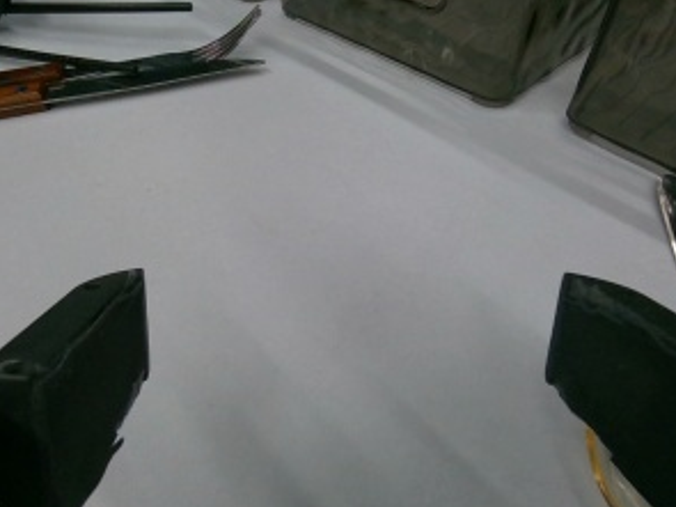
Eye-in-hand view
Between the spot at <218, 104> and the spot at <342, 427>, the more distant from the lens is the spot at <218, 104>.
The spot at <477, 175> has a depth from the camera of 0.192m.
From the viewpoint of this photo, the spot at <667, 329> is 0.074m away.
The range from the camera to the spot at <273, 258> is 0.168m.
Looking through the camera, the spot at <232, 168> is about 0.199m away.
The camera depth at the spot at <56, 191> is 0.193m.
